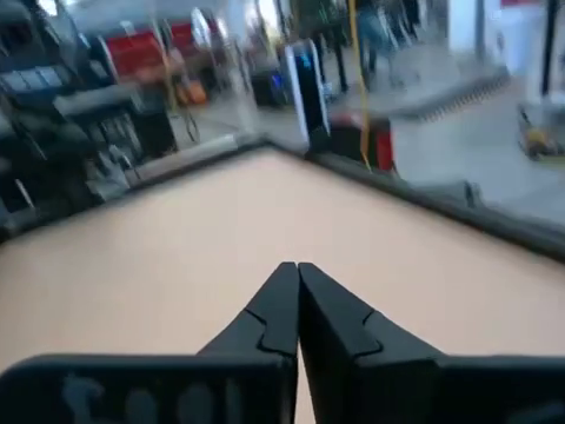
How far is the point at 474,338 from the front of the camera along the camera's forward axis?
276mm

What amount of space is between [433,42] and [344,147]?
3.311 meters

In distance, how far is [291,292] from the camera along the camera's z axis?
0.083 metres

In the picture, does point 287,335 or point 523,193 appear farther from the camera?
point 523,193

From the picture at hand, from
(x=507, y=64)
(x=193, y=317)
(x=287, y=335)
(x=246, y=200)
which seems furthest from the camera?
(x=507, y=64)

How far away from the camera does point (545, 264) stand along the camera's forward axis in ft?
1.087

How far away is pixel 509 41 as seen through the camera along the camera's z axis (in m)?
4.186

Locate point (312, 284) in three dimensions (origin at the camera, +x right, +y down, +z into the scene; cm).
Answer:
(0.7, 1.7, 8.8)

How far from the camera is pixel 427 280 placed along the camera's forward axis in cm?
34.3

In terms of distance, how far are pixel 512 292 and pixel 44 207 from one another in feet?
2.248

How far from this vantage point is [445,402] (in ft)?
0.118

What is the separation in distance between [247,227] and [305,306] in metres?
0.433

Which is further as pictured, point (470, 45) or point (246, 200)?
point (470, 45)

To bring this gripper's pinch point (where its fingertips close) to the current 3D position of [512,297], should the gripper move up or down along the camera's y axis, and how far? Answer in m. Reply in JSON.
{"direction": "down", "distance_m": 0.047}

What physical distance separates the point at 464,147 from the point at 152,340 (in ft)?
10.329

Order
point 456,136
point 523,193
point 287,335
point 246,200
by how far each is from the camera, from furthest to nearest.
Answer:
point 456,136
point 523,193
point 246,200
point 287,335

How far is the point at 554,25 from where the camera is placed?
288.5 centimetres

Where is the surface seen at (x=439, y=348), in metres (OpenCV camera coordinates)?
(0.111, 0.097, 0.274)

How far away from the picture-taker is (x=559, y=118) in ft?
9.435

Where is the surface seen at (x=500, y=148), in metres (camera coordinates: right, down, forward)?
(1.581, -0.456, 2.847)

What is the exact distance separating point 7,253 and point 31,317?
28.0 cm

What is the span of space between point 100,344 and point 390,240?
0.312 metres

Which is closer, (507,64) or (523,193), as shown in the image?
(523,193)

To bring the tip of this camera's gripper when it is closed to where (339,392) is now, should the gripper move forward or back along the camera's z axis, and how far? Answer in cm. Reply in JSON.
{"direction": "back", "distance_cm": 4.4}

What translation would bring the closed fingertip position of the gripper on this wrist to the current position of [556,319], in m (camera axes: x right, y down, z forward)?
(0.189, 0.056, 0.167)

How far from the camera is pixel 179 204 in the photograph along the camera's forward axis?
25.91 inches

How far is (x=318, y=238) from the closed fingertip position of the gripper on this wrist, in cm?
34.2
